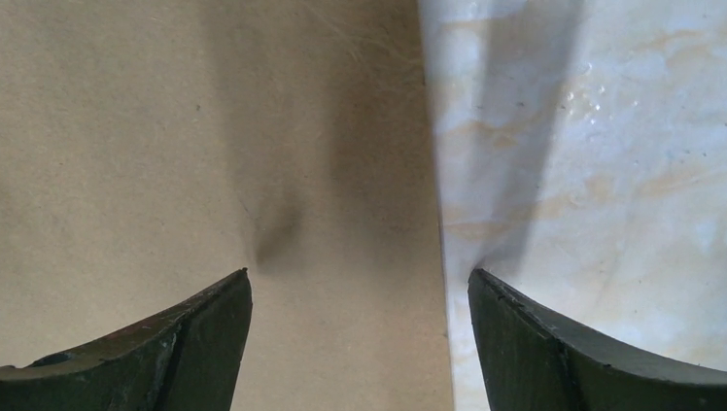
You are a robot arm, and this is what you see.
Relative to the camera, the spot at 183,74 sits at a depth of 116 millimetres.
Measured from the camera, the farther of the spot at 294,358 and the spot at 109,104 is the spot at 294,358.
From where the picture was taken, the spot at 97,34 is about 112 millimetres away.
The spot at 291,341 appears at a camera distance of 181 millimetres.
A string stretched from the spot at 250,154 to the spot at 669,213 would measure 129 millimetres.
The real-world distance between the spot at 183,74 and the spot at 109,104 is approximately 27 millimetres.
The depth at the spot at 669,213 is 125 millimetres.
Along the camera's viewing axis, the spot at 250,154 is 128 millimetres out.
